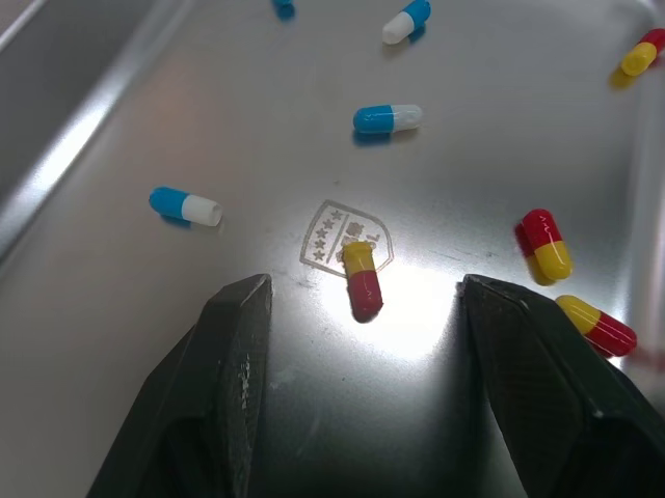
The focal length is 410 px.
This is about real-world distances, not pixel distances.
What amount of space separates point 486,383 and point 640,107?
0.336ft

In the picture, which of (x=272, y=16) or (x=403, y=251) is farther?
(x=272, y=16)

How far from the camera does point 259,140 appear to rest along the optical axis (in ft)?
0.408

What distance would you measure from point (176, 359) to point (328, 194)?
6.4 centimetres

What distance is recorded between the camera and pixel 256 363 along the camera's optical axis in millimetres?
92

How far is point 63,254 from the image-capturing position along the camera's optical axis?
10.7 cm

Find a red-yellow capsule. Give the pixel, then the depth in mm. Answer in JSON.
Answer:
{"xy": [361, 278], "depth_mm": 105}

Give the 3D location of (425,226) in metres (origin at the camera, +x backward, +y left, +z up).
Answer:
(-0.115, -0.026, 0.007)

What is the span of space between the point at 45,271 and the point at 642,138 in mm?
175

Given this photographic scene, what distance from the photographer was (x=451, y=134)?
0.415 feet

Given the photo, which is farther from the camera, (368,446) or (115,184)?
(115,184)

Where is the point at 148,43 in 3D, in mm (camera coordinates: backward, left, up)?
(-132, 61, 68)

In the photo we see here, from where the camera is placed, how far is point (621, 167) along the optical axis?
0.118 meters

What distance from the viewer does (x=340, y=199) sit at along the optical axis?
118mm

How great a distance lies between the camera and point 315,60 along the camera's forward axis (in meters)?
0.136

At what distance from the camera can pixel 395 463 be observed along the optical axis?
0.303 feet

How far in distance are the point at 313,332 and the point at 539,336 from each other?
5.3 cm
